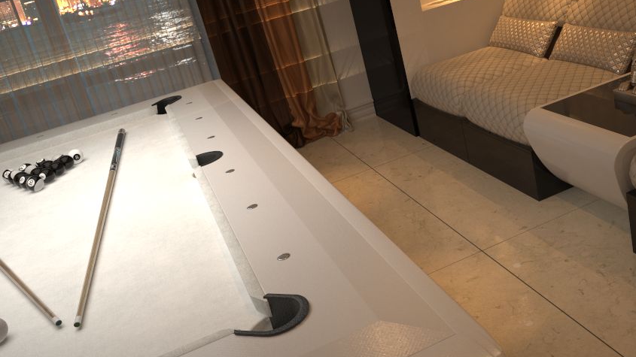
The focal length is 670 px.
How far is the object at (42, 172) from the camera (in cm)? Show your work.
Edge pixels: (3, 178), (83, 157)
True size ≈ 31.3 cm
Size in pixels = √((83 − 3)² + (178 − 157)²) = 83 px
Distance from the camera = focal length × true size / size in pixels = 670 × 31.3 / 83 = 252.7 cm
